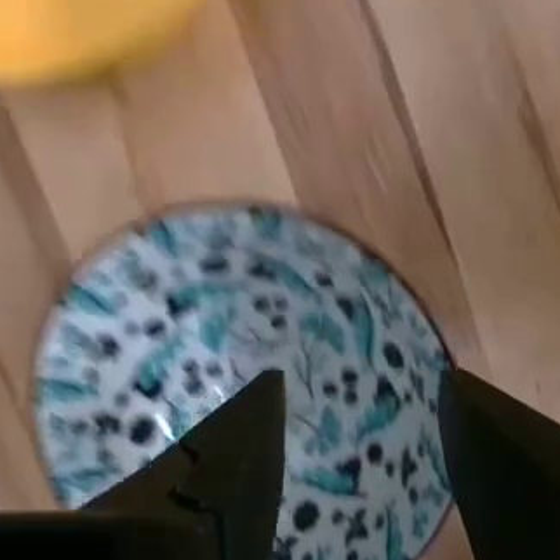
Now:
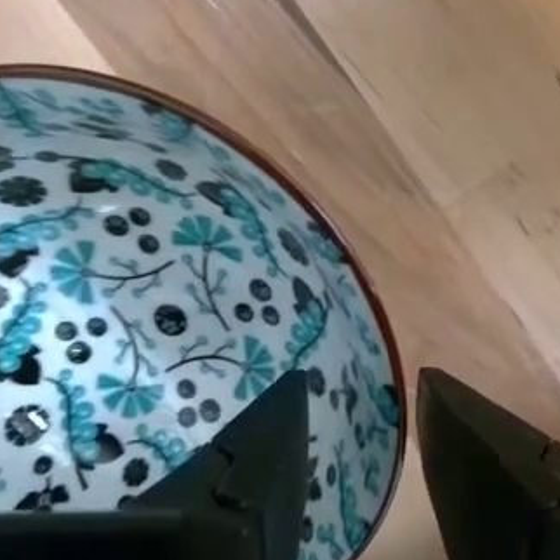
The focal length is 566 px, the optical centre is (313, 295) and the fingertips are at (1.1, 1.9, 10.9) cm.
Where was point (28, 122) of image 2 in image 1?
[271, 238]
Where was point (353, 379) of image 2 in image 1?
[417, 456]
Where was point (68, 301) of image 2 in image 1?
[202, 347]
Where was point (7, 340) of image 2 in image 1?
[153, 363]
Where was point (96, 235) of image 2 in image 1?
[243, 306]
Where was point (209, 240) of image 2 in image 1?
[324, 333]
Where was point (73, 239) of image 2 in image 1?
[227, 305]
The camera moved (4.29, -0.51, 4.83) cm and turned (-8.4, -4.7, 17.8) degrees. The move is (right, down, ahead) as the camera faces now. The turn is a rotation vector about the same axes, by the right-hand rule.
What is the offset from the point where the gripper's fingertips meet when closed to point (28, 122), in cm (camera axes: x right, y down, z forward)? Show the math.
Match in image 1: (271, 238)
Lens distortion: small
With the camera's turn undone = (271, 238) rotated by (8.4, 4.7, -17.8) degrees = (288, 163)
Shift in x = 288 − 28 = 260 px
Pixels from centre = 288 − 313 = -25 px
Depth = (focal length × move right − pixels from centre × move ahead) ÷ shift = (566 × 4.29 − (-25) × 4.83) ÷ 260 = (2428.14 − (-120.75)) ÷ 260 = 2548.89 ÷ 260 = 9.8 cm
Right of the camera = (x − centre x) × depth ÷ focal length = (28 − 313) × 9.8 ÷ 566 = -4.9 cm
Down from the camera = (y − centre y) × depth ÷ focal length = (122 − 295) × 9.8 ÷ 566 = -3.0 cm
Offset = (right, down, depth) − fingertips = (-4.9, -3.0, 9.8) − (1.1, 1.9, 10.9) = (-6.0, -4.9, -1.1) cm
Would closing now pinch that exact spot? no
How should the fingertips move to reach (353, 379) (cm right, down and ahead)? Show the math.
Match in image 1: (417, 456)
Lens distortion: small
With the camera's turn undone = (417, 456) rotated by (8.4, 4.7, -17.8) degrees = (494, 327)
Shift in x = 494 − 353 = 141 px
Pixels from centre = 494 − 313 = 181 px
Depth = (focal length × move right − pixels from centre × move ahead) ÷ shift = (566 × 4.29 − 181 × 4.83) ÷ 141 = (2428.14 − 874.23) ÷ 141 = 1553.91 ÷ 141 = 11.0 cm
Right of the camera = (x − centre x) × depth ÷ focal length = (353 − 313) × 11.0 ÷ 566 = 0.8 cm
Down from the camera = (y − centre y) × depth ÷ focal length = (379 − 295) × 11.0 ÷ 566 = 1.6 cm
Offset = (right, down, depth) − fingertips = (0.8, 1.6, 11.0) − (1.1, 1.9, 10.9) = (-0.3, -0.3, 0.1) cm
Would closing now pinch that exact spot? yes
